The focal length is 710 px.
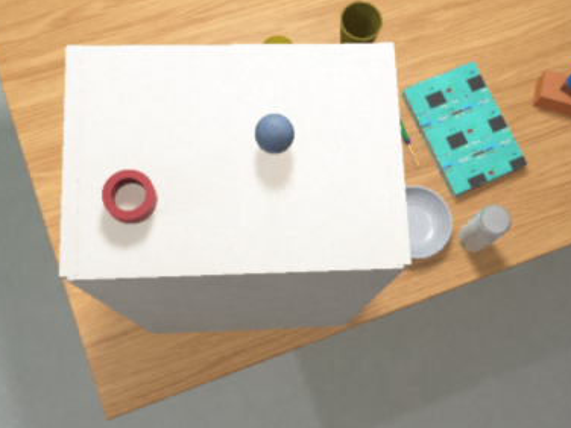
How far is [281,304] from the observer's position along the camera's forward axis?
909mm

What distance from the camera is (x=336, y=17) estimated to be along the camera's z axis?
1.367 m

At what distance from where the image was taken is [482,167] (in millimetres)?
1273

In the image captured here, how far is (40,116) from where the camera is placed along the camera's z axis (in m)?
1.296

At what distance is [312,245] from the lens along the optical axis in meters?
0.692

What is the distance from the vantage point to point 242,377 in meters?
2.011

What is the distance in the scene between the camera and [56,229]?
1.244 m

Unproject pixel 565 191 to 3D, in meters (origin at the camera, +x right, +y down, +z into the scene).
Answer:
(0.517, -0.041, 1.292)

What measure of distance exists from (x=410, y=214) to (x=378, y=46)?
56.1 cm

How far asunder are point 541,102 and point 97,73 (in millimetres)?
885

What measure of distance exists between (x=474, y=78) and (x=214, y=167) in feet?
2.523

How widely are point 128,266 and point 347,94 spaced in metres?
0.278

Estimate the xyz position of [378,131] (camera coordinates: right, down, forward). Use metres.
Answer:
(0.095, -0.084, 0.725)

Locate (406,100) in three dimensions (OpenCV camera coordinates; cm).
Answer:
(22.4, -21.0, 131.9)

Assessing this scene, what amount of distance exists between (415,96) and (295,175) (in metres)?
0.662

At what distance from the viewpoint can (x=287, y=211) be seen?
2.296 ft

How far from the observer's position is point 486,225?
1131 millimetres

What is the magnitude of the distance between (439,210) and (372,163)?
1.886ft
